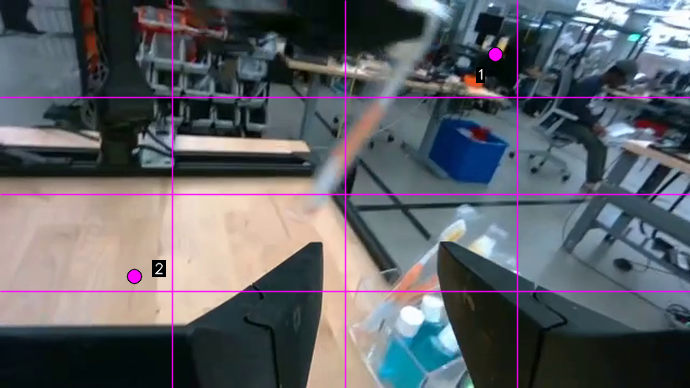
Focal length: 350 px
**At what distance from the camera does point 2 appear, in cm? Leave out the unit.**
42.1

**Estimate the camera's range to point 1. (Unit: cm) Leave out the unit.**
478.5

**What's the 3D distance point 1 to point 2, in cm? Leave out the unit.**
535.5

